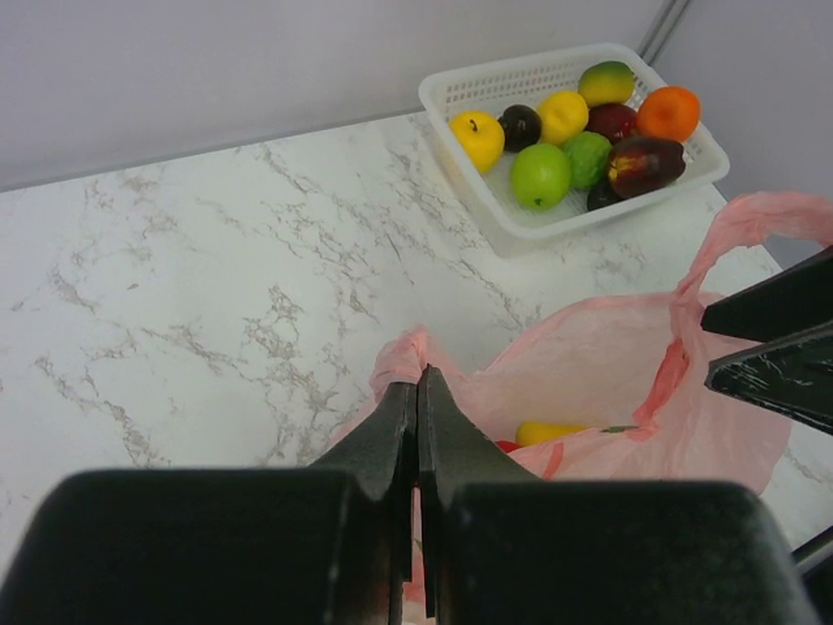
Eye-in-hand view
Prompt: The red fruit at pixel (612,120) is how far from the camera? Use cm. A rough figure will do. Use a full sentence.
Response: From where the picture was taken, the red fruit at pixel (612,120) is about 69cm away.

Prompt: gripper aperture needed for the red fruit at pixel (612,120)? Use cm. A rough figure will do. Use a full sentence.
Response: The width across the red fruit at pixel (612,120) works out to 6cm.

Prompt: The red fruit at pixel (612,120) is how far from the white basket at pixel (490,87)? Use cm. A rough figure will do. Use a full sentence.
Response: As the crow flies, the white basket at pixel (490,87) to the red fruit at pixel (612,120) is 17cm.

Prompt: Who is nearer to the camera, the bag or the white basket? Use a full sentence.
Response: Depth-wise, of the bag and the white basket, the nearer is the bag.

